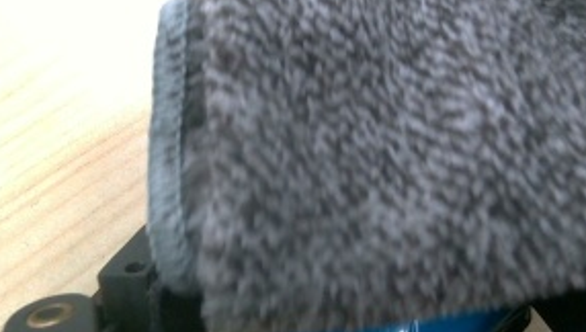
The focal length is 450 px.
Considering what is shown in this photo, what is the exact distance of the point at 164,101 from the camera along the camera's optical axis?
7.1cm

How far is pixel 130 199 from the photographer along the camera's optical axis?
0.392 ft

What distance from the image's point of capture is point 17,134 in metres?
0.13

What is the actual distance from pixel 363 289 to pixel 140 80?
0.356 ft

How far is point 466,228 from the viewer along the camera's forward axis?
0.06m

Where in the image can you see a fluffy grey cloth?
(449,126)

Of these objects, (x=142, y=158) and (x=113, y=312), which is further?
(x=142, y=158)

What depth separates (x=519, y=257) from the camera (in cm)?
6.0

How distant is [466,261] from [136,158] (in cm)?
9.6

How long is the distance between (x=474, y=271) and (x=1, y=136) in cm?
13.3

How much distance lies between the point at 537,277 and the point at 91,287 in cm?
9.5

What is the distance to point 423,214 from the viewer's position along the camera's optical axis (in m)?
0.06

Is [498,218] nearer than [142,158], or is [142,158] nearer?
[498,218]

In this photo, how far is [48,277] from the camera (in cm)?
11.0

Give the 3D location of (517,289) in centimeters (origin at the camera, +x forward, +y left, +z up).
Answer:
(6.1, -3.2, -1.8)

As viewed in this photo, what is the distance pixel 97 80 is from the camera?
5.64 inches

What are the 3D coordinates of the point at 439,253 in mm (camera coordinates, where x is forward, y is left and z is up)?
(60, -20, -12)
